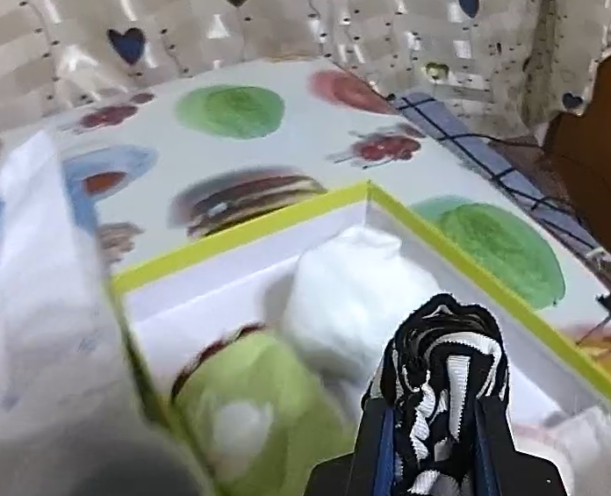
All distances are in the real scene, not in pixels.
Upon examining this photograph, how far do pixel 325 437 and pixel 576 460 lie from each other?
10.0cm

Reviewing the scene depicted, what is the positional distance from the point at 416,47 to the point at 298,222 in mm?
571

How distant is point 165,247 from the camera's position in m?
0.314

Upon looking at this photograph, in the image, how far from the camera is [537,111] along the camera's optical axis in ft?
3.023

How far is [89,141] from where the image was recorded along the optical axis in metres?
0.406

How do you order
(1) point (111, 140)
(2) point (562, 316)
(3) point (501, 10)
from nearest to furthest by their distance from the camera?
1. (2) point (562, 316)
2. (1) point (111, 140)
3. (3) point (501, 10)

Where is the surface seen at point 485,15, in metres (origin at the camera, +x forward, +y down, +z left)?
(0.742, -0.361, -0.258)

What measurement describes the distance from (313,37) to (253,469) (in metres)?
0.563

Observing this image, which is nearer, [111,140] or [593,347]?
[593,347]

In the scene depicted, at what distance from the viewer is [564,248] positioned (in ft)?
1.020

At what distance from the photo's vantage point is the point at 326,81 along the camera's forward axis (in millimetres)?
469

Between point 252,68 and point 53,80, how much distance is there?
0.818ft

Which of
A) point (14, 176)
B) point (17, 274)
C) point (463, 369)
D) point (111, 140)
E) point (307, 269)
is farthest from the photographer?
point (111, 140)

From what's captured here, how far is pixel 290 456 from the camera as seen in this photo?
165 mm

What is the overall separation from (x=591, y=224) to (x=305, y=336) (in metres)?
0.982

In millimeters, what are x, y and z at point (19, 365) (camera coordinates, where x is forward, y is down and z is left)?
(157, 36, 96)

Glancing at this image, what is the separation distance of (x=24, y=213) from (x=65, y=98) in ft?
1.419

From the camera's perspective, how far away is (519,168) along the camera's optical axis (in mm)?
737

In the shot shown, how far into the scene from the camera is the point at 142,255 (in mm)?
310

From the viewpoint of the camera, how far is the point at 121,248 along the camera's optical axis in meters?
0.315

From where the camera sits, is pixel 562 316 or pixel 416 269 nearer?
pixel 416 269

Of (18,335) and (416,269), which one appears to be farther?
(416,269)

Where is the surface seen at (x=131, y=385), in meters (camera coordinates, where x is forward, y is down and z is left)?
(0.178, 0.046, 0.062)
